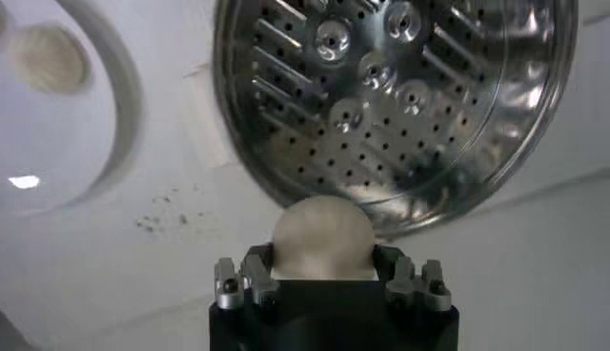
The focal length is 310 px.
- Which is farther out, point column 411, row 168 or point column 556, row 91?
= point column 411, row 168
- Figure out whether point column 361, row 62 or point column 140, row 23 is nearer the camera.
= point column 361, row 62
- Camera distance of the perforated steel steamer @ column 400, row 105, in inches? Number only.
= 13.0
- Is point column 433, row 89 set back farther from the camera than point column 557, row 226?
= nope
